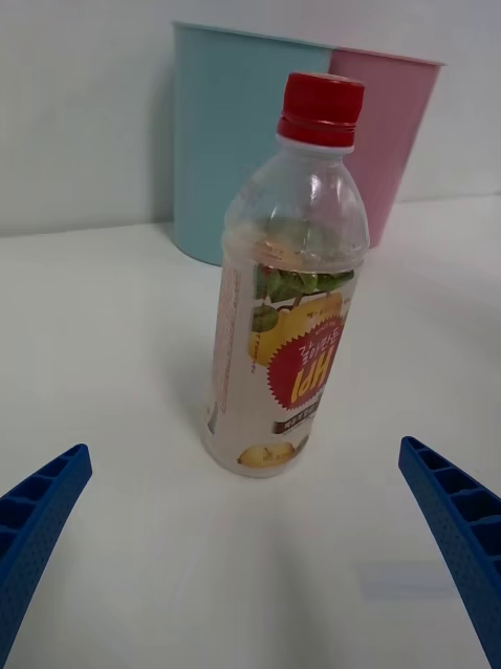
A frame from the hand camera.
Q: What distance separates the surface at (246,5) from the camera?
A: Maybe 461 mm.
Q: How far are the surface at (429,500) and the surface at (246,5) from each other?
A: roughly 544 mm
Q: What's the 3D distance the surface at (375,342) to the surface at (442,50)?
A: Around 530 mm.
